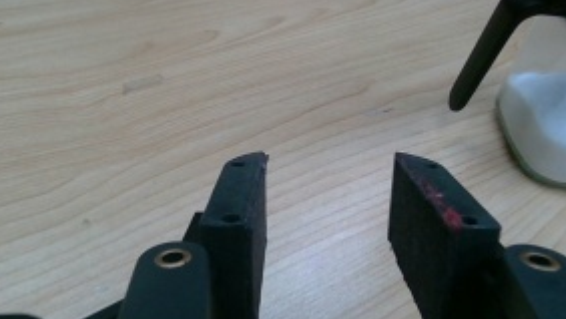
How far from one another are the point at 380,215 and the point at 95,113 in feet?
0.47

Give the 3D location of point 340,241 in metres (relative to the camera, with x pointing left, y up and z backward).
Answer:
(-0.022, -0.032, -0.167)

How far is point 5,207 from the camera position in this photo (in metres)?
0.17

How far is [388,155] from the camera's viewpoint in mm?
205

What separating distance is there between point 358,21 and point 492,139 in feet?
0.44

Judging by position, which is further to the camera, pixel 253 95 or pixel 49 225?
pixel 253 95

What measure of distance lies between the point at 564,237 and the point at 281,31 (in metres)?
0.20

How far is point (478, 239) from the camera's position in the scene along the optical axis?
72 mm

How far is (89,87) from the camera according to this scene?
0.745ft

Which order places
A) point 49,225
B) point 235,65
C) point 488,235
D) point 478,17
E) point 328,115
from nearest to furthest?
point 488,235 → point 49,225 → point 328,115 → point 235,65 → point 478,17

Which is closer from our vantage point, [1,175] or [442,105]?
[1,175]

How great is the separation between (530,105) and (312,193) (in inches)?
4.37

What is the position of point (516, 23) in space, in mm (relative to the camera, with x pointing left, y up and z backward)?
(-93, 54, -171)

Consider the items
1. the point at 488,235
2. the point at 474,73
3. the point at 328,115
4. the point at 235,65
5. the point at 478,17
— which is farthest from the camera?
the point at 478,17

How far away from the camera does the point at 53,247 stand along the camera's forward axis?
156mm

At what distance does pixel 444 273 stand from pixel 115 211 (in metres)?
0.13

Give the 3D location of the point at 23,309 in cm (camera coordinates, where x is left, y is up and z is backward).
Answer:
(8.3, -4.8, -13.8)

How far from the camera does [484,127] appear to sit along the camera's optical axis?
0.23 m

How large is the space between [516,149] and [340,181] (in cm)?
9.0

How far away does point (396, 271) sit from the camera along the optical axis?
158 millimetres

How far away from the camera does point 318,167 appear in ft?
0.64

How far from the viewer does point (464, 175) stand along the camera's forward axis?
7.84 inches

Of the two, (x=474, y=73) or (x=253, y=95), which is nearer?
(x=474, y=73)
